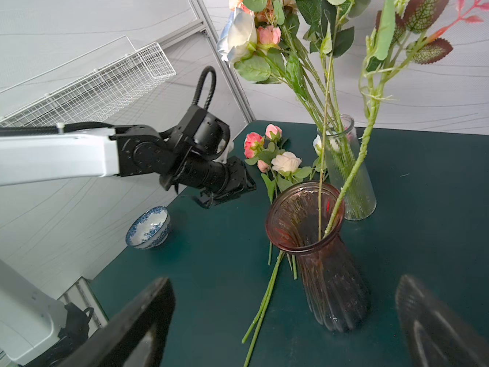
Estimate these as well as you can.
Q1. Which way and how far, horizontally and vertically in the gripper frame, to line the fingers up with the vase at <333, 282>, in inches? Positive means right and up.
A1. (2.7, -7.9)

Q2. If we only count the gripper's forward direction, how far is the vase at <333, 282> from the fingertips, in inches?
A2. 6.2

